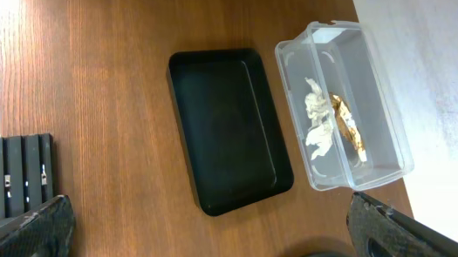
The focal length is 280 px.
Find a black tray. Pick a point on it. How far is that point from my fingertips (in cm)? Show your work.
Where the fingertips would meet: at (211, 209), depth ≈ 9.5 cm
Black tray: at (233, 142), depth ≈ 52.3 cm
Forward = object depth − fingertip depth = 52.3 − 9.5 = 42.8 cm
Right of the fingertips ≈ 3.6 cm
Down from the fingertips ≈ 2.8 cm
Straight-line distance = √(forward² + right² + down²) = √(42.8² + 3.6² + 2.8²) = 43.0 cm
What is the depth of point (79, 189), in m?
0.404
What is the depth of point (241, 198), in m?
0.502
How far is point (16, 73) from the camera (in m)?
0.405
